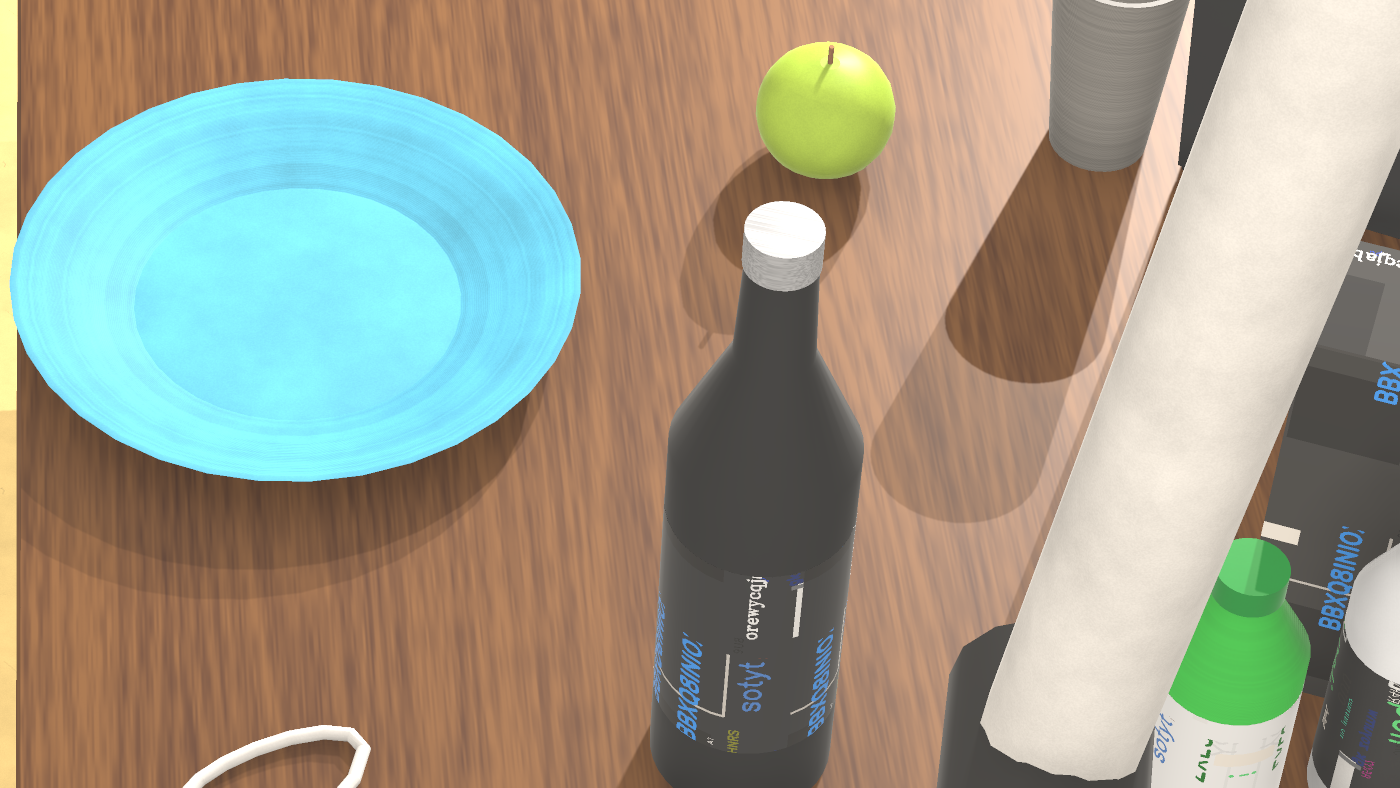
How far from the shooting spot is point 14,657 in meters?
2.810

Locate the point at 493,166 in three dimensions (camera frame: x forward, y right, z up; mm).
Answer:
(1914, -97, 107)

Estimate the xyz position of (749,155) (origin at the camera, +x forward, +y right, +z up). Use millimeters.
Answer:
(1957, 24, 115)

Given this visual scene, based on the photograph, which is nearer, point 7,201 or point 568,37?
point 568,37

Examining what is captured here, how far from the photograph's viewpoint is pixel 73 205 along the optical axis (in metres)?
1.884

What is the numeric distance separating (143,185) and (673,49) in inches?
10.90

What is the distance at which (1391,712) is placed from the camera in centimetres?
163.4

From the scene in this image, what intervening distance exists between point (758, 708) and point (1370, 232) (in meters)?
0.472

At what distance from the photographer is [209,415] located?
1.815m

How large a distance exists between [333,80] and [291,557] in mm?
282

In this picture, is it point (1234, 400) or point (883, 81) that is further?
point (883, 81)

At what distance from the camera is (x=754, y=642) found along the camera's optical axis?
1604mm

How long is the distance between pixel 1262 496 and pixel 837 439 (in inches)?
13.19

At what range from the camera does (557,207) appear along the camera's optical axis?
6.206 feet

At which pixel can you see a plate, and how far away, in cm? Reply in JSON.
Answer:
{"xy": [295, 280], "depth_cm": 187.9}

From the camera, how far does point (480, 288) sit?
6.158 ft

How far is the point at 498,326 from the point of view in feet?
6.090

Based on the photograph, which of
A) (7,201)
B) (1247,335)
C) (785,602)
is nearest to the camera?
(1247,335)
